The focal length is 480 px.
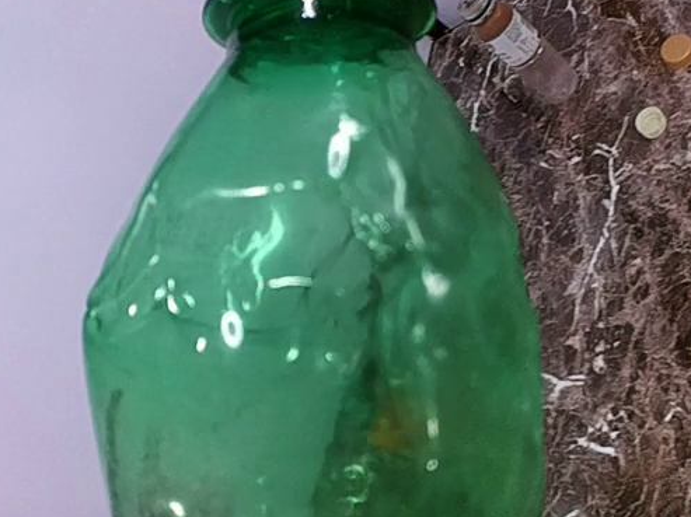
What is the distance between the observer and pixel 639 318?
348 millimetres

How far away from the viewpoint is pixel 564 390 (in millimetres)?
384

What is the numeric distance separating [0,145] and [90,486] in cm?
44.3

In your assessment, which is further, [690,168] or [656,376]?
[690,168]

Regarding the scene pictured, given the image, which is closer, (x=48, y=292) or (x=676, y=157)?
(x=676, y=157)

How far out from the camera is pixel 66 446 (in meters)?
0.483

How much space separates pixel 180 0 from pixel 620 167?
0.645 metres

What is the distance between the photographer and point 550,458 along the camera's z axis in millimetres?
365

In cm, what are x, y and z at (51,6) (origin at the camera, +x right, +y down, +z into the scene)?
(-41.2, -36.1, 52.8)

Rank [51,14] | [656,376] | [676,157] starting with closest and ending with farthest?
[656,376] < [676,157] < [51,14]

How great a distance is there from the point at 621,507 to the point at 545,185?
0.339m

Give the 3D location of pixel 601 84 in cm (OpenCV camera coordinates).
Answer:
(29.3, -19.4, 46.9)

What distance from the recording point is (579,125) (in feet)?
1.588

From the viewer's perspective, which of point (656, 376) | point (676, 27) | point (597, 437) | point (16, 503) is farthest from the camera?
point (16, 503)

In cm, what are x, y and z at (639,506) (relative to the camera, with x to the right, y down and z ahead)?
(22.1, 18.2, 27.9)

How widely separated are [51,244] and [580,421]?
1.953 ft

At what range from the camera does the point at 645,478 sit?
0.286 m

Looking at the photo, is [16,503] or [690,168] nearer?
[690,168]

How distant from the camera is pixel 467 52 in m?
0.747

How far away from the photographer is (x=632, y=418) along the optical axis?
0.318 m

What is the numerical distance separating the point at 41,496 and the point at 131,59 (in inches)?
23.36

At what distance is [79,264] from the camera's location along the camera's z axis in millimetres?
524

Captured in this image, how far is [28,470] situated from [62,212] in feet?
1.061
